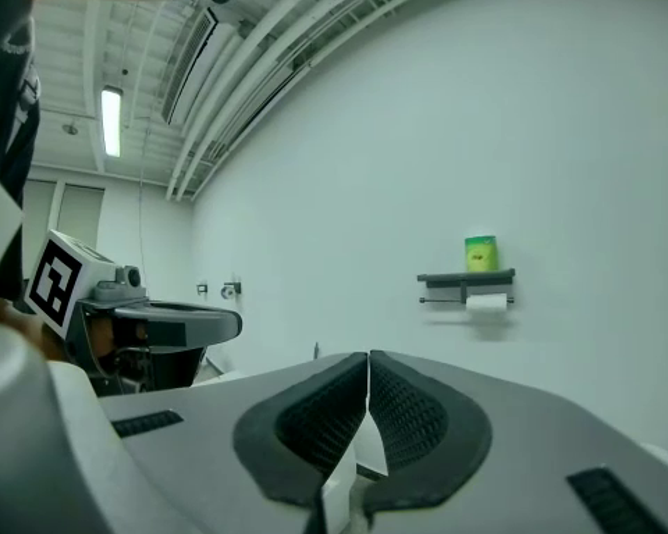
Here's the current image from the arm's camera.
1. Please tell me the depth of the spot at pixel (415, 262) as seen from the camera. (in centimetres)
73.3
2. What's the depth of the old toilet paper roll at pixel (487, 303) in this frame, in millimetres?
486
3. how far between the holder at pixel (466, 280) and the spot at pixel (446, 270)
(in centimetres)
12.4
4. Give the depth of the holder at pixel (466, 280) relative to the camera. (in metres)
0.533
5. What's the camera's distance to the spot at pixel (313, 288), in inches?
44.6
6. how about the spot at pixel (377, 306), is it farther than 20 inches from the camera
yes
